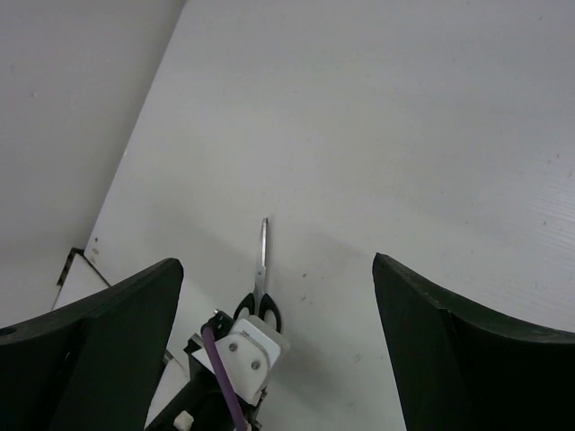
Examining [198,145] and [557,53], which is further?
[198,145]

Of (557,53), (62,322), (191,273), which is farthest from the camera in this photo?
(191,273)

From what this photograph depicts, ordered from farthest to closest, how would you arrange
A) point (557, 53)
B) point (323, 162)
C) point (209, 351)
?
point (323, 162) > point (557, 53) > point (209, 351)

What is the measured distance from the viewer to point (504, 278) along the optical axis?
0.30 meters

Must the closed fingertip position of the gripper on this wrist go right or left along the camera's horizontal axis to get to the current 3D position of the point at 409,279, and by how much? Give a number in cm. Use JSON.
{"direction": "right", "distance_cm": 4.3}

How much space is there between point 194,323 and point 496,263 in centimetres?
39.4

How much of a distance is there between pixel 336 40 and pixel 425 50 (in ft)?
0.42

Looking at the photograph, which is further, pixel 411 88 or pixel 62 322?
pixel 411 88

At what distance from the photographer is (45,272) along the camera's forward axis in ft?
2.43

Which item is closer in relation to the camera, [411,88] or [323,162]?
[411,88]

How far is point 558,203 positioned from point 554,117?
0.08m

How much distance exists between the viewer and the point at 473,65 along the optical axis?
0.36 m

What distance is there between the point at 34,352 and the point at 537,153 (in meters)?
0.37

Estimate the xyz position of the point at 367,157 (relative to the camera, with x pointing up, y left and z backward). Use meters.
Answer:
(0.069, -0.090, -0.404)

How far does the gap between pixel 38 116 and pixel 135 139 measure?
0.548 feet

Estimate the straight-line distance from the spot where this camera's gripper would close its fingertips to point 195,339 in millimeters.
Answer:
190

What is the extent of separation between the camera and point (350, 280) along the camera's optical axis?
386mm

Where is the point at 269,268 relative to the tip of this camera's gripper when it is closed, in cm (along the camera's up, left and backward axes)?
(-4.6, 1.9, -30.4)

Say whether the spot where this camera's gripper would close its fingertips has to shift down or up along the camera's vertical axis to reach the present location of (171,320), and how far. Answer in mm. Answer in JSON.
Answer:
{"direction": "down", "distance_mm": 20}

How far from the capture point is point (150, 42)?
0.73 metres

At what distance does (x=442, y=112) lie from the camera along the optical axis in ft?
1.20

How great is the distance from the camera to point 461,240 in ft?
1.08

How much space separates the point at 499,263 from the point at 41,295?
2.803 ft

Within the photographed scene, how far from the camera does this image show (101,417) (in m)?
0.09

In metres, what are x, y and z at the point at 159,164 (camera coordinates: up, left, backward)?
(0.098, 0.239, -0.651)

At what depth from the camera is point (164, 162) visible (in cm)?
64.2

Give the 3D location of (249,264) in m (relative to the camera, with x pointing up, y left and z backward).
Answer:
(-0.062, 0.053, -0.475)
